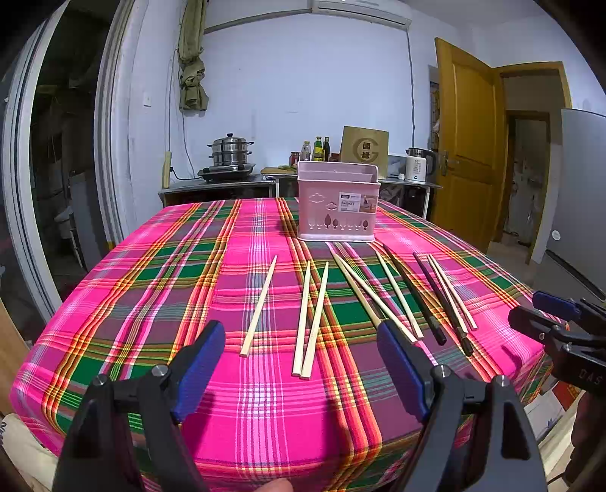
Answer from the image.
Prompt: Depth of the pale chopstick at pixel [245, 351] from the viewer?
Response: 18.3 centimeters

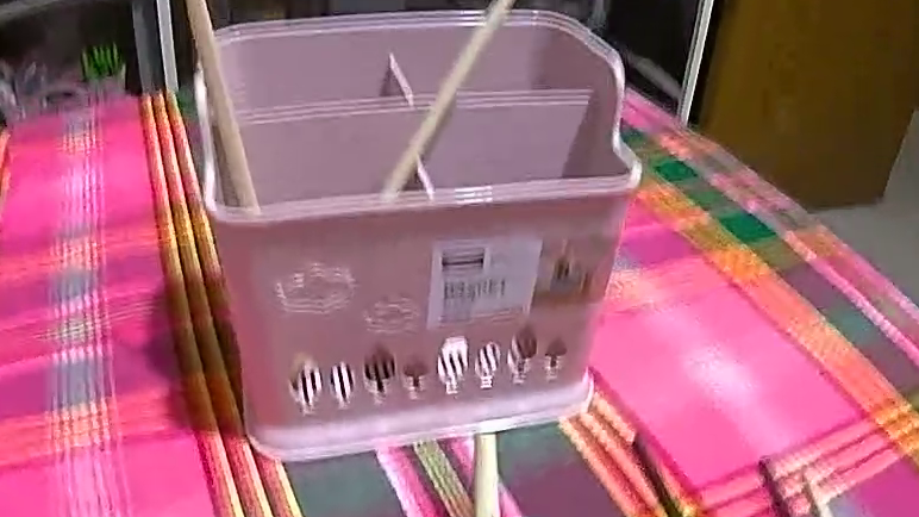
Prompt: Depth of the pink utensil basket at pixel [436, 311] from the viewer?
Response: 25.1 centimeters

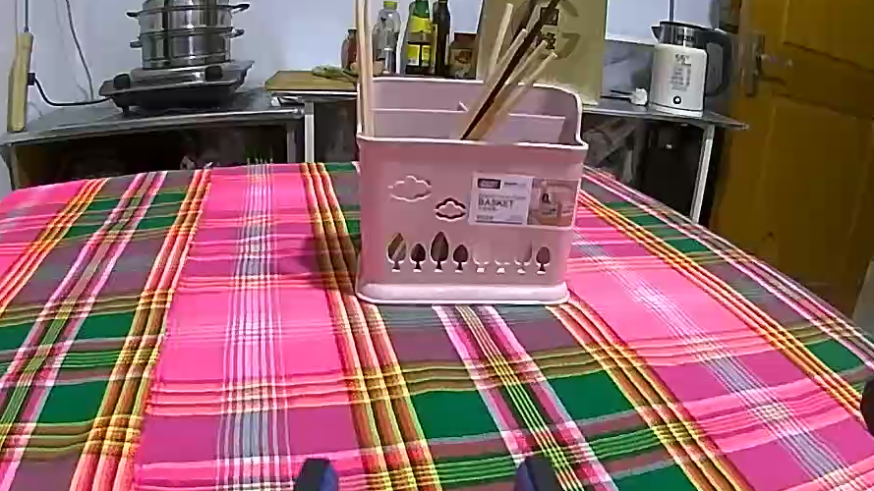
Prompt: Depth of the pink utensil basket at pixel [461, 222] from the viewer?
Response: 37.5 centimeters

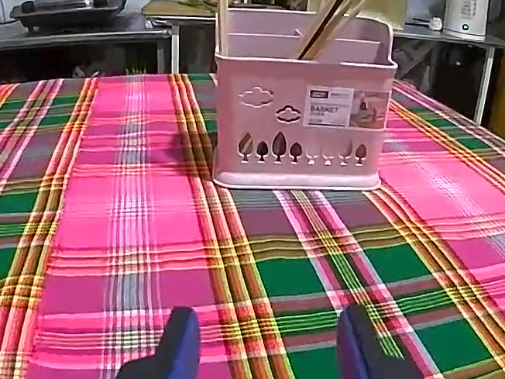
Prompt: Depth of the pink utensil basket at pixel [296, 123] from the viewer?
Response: 37.3 centimeters

